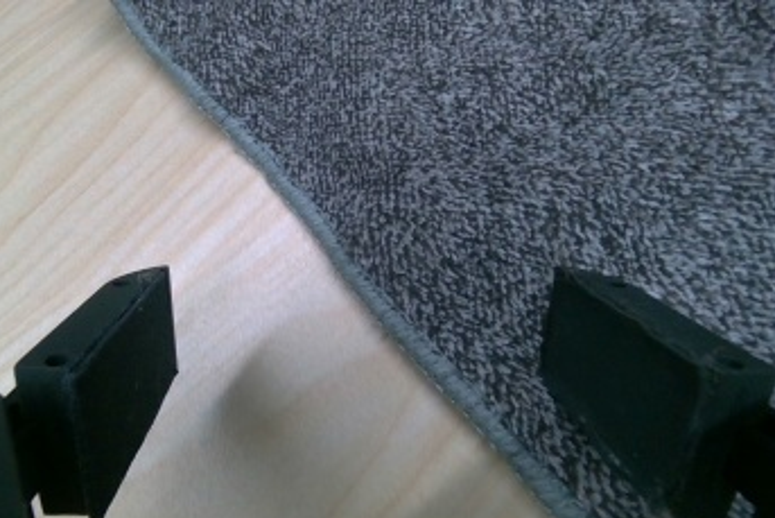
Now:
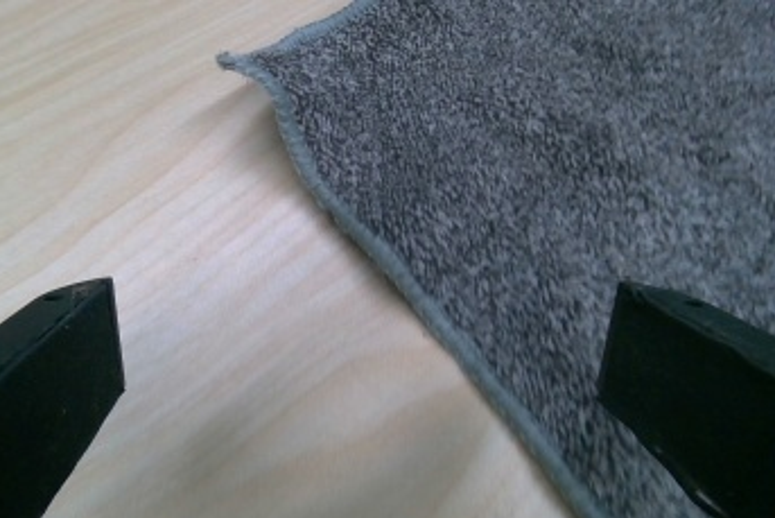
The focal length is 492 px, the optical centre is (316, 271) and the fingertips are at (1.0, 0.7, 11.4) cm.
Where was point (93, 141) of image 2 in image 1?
[24, 138]
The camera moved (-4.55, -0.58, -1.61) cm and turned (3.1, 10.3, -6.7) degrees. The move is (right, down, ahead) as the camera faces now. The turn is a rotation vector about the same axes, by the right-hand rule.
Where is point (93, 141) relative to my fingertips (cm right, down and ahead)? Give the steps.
In image 1: (24, 138)
Lens distortion: small
Corrected for the turn = (24, 138) rotated by (-3.1, -10.3, 6.7) degrees = (-86, 108)
Disparity in x = -86 − 93 = -179 px
Pixels from centre = -86 − 316 = -402 px
Depth = (focal length × move right − pixels from centre × move ahead) ÷ disparity = (492 × (-4.55) − (-402) × (-1.61)) ÷ (-179) = (-2238.6 − 647.22) ÷ (-179) = -2885.82 ÷ (-179) = 16.1 cm
Right of the camera = (x − centre x) × depth ÷ focal length = (93 − 316) × 16.1 ÷ 492 = -7.3 cm
Down from the camera = (y − centre y) × depth ÷ focal length = (141 − 271) × 16.1 ÷ 492 = -4.3 cm
From the fingertips = (right, down, depth) − fingertips = (-7.3, -4.3, 16.1) − (1.0, 0.7, 11.4) = (-8.3, -5.0, 4.7) cm
If I closed now, would that point be between the fingertips? no
